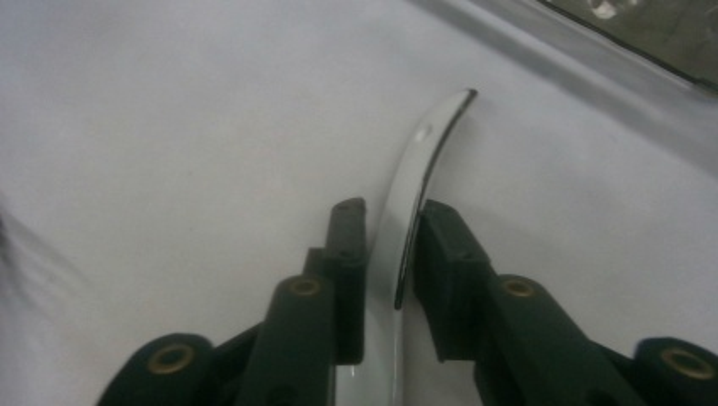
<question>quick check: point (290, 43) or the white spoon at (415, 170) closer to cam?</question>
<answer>the white spoon at (415, 170)</answer>
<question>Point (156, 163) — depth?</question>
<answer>127mm</answer>
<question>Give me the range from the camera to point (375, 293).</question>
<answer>88mm</answer>
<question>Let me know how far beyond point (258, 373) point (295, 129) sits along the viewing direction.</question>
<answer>78mm</answer>
